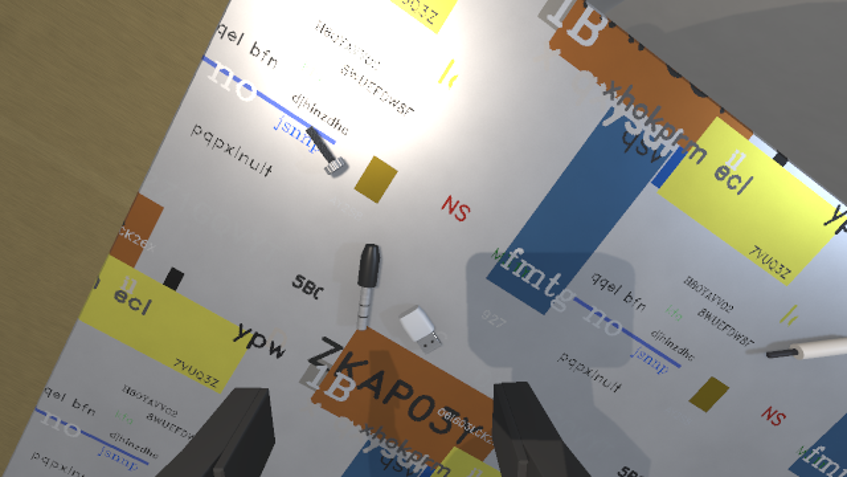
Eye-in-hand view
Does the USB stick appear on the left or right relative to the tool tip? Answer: right
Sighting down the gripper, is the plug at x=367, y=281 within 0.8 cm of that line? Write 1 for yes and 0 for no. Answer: 0
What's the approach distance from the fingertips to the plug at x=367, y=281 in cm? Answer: around 12.2 cm
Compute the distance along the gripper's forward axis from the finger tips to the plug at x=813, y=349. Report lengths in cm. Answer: around 11.8 cm
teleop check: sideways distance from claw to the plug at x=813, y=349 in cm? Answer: right: 25.8 cm
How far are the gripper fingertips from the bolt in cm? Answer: around 14.9 cm
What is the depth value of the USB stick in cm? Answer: around 24.5 cm
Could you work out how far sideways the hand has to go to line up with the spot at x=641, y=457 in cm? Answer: right: 16.7 cm
